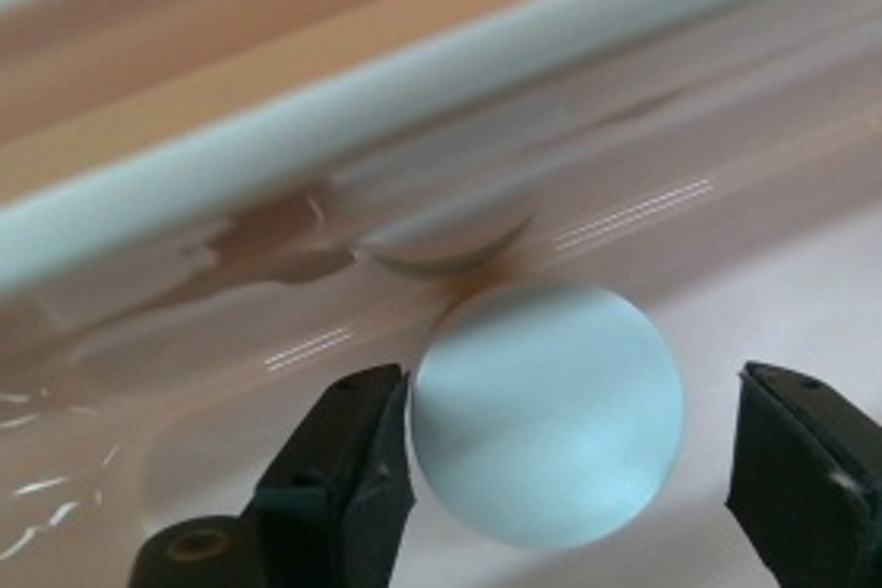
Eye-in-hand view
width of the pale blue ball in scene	3.6 centimeters
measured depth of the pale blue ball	9.1 centimeters
